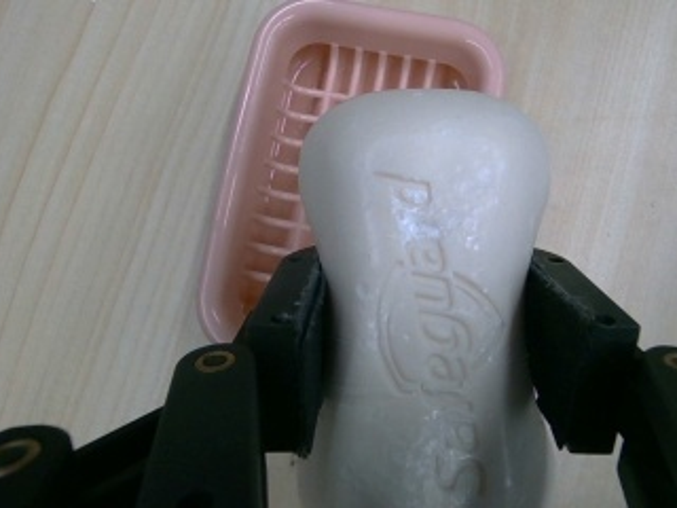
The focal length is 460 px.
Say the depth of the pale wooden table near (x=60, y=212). Approximately 19.1 centimetres.
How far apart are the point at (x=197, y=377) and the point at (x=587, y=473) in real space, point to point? Approximately 15.9 centimetres.
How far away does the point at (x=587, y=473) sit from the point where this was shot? Approximately 16.0 centimetres.
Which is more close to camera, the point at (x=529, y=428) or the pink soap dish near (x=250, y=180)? The point at (x=529, y=428).
